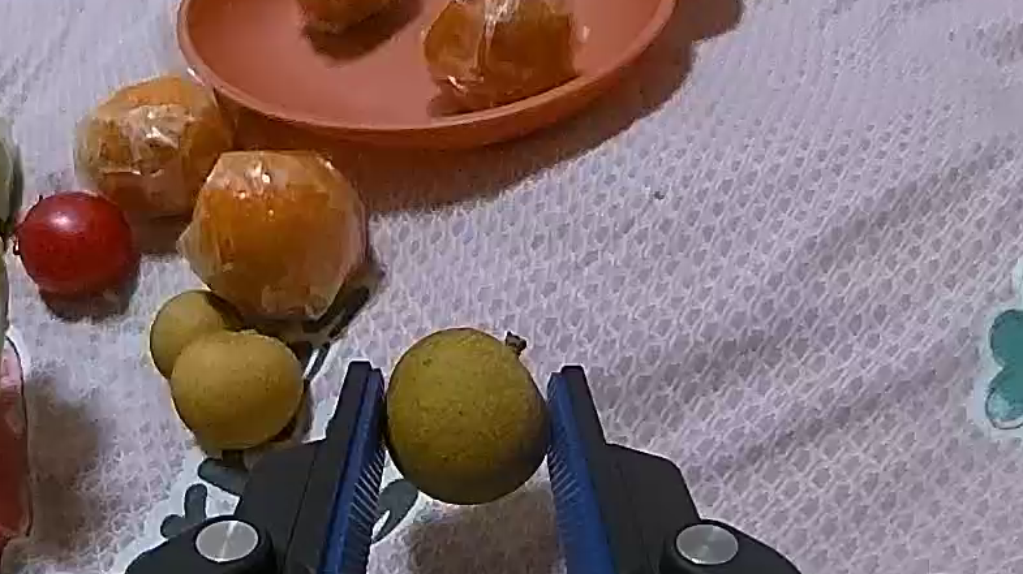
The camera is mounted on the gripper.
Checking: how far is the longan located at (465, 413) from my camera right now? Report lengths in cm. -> The camera is 10.8 cm from the longan located at (465, 413).
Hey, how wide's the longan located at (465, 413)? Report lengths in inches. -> Probably around 0.9 in.
